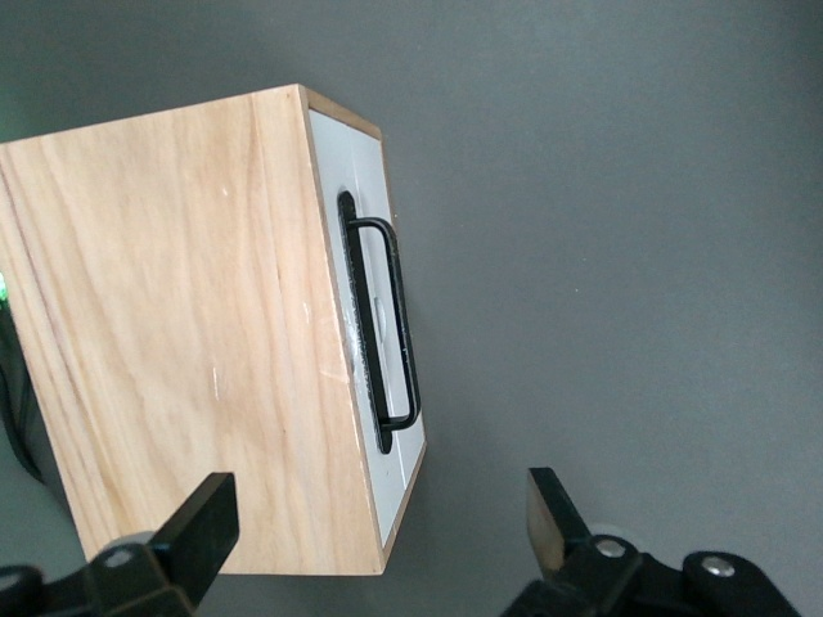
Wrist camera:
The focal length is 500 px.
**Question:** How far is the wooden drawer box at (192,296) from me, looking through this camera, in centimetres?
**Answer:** 34.2

